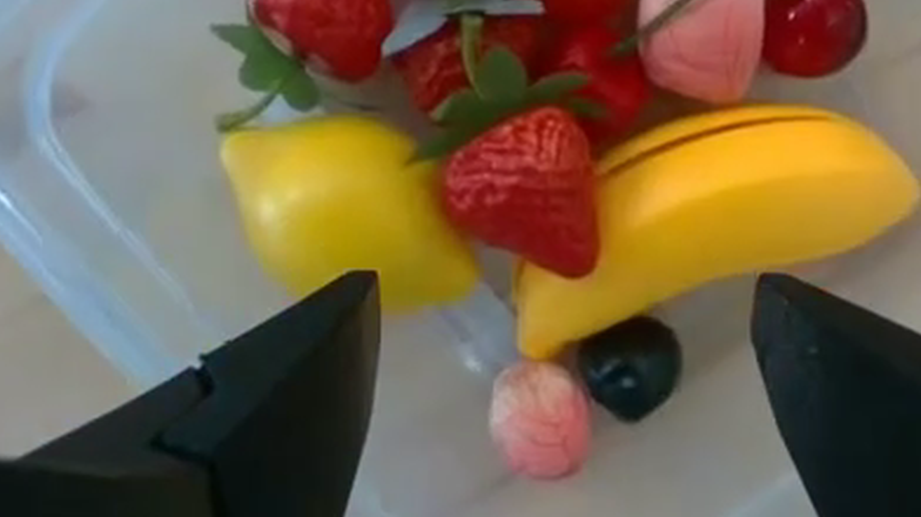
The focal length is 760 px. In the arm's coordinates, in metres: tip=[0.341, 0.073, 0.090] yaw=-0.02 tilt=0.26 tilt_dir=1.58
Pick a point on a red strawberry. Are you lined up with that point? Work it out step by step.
Red strawberry: at (518, 177)
Spot straight below the gripper: (553, 249)
Error right in the image ≈ -0.007 m
Error up in the image ≈ 0.015 m
Image right, in the arm's axes = (cos(yaw), sin(yaw)) = (cos(-0.02), sin(-0.02)) = (1.000, -0.020)
Image up, in the arm's axes = (-sin(yaw), cos(yaw)) = (0.020, 1.000)
Move = error right × image right + error up × image up = -0.007 × (1.000, -0.020) + 0.015 × (0.020, 1.000) = (-0.007, 0.015) m
Target = tip + move = (0.341, 0.073) + (-0.007, 0.015) = (0.334, 0.088) m
Distance to move = √((-0.007)² + 0.015²) = 0.017 m
Lined up (within 0.02 m)? 0.017 < 0.02, so yes
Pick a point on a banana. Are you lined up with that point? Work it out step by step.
Banana: at (753, 189)
Spot straight below the gripper: (553, 249)
Error right in the image ≈ 0.042 m
Error up in the image ≈ 0.012 m
Image right, in the arm's axes = (cos(yaw), sin(yaw)) = (cos(-0.02), sin(-0.02)) = (1.000, -0.020)
Image up, in the arm's axes = (-sin(yaw), cos(yaw)) = (0.020, 1.000)
Move = error right × image right + error up × image up = 0.042 × (1.000, -0.020) + 0.012 × (0.020, 1.000) = (0.042, 0.011) m
Target = tip + move = (0.341, 0.073) + (0.042, 0.011) = (0.383, 0.084) m
Distance to move = √(0.042² + 0.011²) = 0.043 m
Lined up (within 0.02 m)? 0.043 ≥ 0.02, so no
